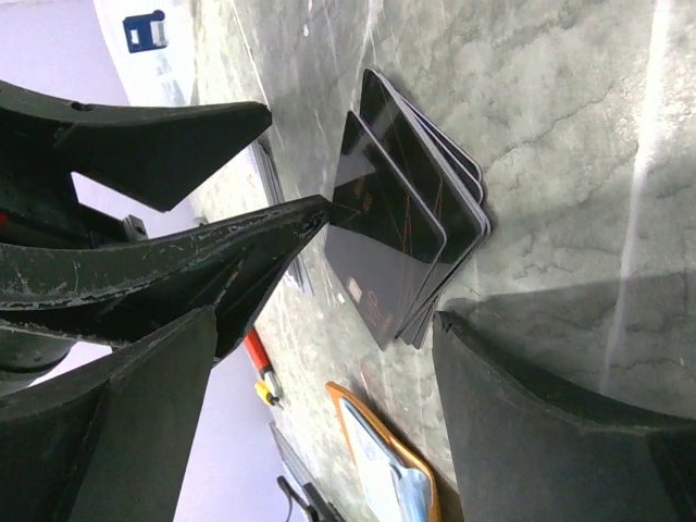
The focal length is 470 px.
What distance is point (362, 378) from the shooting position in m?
0.25

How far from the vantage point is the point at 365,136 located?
148 millimetres

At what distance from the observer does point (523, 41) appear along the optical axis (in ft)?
0.29

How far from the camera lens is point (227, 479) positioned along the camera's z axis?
751mm

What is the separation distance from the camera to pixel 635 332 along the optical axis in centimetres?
8.9

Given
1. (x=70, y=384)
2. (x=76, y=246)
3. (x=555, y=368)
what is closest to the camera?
(x=70, y=384)

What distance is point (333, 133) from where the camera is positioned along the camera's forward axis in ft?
0.57

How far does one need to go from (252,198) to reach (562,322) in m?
0.25

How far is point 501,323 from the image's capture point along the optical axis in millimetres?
125

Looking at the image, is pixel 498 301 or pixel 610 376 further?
pixel 498 301

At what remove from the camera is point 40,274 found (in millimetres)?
134

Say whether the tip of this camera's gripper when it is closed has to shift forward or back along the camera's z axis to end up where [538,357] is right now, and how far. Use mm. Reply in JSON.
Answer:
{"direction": "back", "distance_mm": 33}

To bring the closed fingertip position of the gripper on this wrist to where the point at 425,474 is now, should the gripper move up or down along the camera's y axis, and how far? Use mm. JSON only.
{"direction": "down", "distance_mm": 74}

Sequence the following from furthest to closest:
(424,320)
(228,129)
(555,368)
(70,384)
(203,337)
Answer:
1. (228,129)
2. (424,320)
3. (203,337)
4. (555,368)
5. (70,384)

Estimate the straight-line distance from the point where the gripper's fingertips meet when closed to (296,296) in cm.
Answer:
16.9

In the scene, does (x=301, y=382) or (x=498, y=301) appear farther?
(x=301, y=382)

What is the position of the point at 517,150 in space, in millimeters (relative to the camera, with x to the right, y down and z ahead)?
(35, -23, 99)

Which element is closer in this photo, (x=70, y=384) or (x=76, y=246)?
(x=70, y=384)

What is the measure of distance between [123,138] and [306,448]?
0.42 meters

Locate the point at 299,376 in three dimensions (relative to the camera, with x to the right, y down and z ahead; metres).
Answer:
(-0.042, 0.100, 0.407)

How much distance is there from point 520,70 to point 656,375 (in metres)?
0.06

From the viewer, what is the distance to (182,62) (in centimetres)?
32.6

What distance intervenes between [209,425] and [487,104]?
0.74 m

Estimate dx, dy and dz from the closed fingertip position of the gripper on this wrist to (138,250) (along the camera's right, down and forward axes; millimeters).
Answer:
(-62, -21, 7)

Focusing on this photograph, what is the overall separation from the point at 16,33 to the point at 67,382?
2.525 feet

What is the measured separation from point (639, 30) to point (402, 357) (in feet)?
0.47

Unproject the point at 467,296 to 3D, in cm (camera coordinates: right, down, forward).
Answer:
(3.4, 1.0, 13.5)
